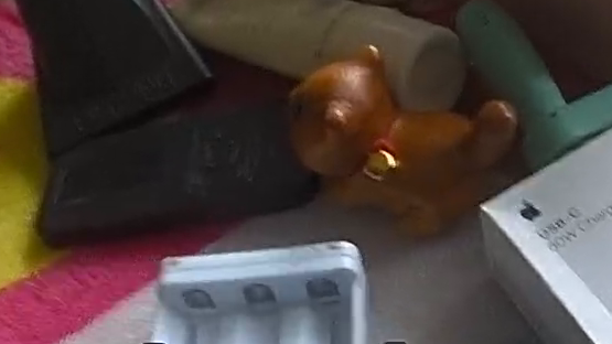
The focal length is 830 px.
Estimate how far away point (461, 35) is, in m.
0.215
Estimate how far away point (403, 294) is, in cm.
19.4
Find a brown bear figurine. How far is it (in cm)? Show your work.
Position in the image: (414, 163)
Edges: (290, 98), (492, 182)
Size in the image = √((492 − 290)² + (182 − 98)²) = 219 px
True size ≈ 5.3 cm
Distance = focal length × true size / size in the image = 830 × 5.3 / 219 = 20.1 cm
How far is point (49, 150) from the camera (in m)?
0.259
